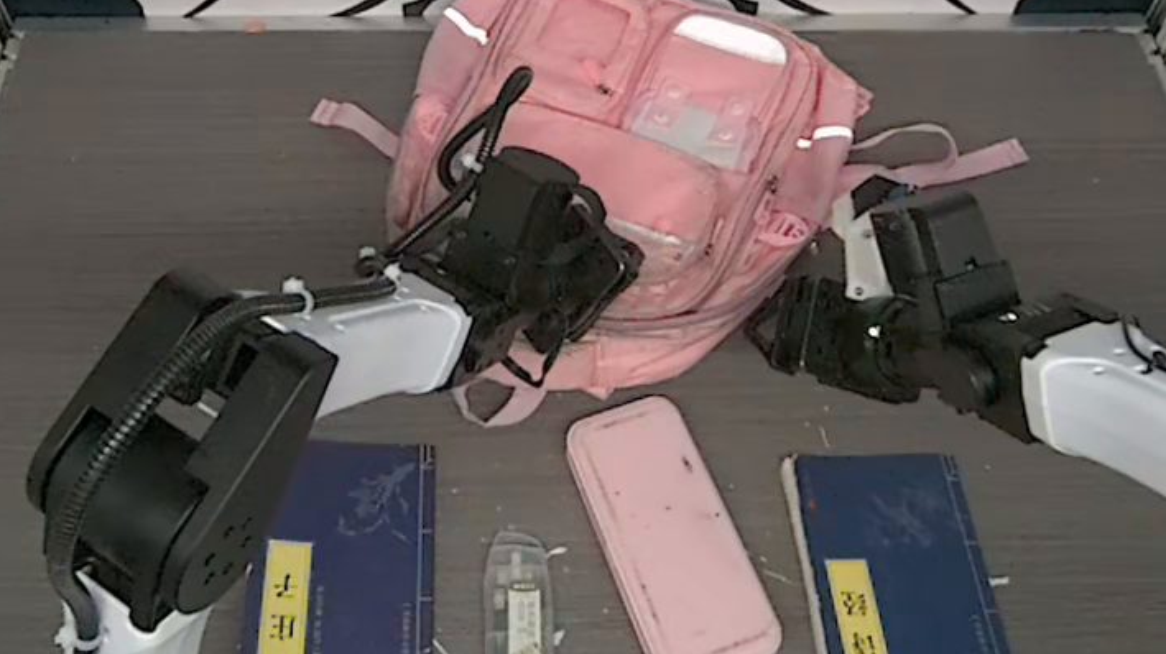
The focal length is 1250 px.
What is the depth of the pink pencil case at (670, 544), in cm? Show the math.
Edge pixels: (611, 573), (728, 514)
Real span ≈ 9.2 cm
Span in pixels = √((728 − 611)² + (573 − 514)²) = 131 px
Depth = focal length × real span / span in pixels = 1250 × 9.2 / 131 = 87.8 cm
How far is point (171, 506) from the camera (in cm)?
51.9
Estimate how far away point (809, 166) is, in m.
1.08
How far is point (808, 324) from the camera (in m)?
0.83
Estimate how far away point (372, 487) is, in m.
0.92
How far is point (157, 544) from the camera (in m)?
0.51
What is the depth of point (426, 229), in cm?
80.9
